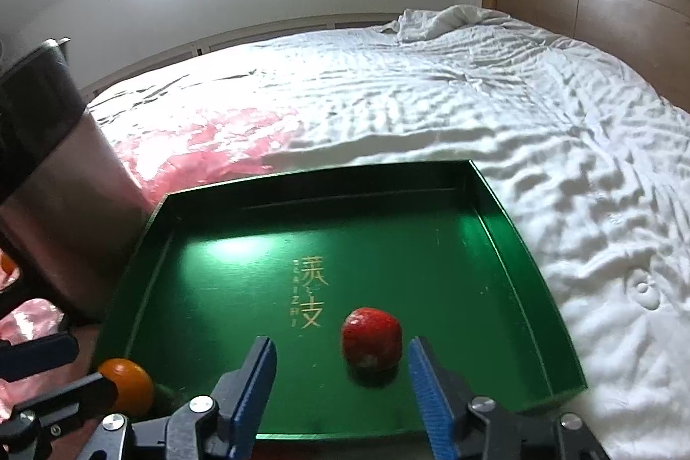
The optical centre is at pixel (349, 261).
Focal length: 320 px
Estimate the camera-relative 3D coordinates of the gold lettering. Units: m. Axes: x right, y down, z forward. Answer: -0.022, 0.022, 0.219
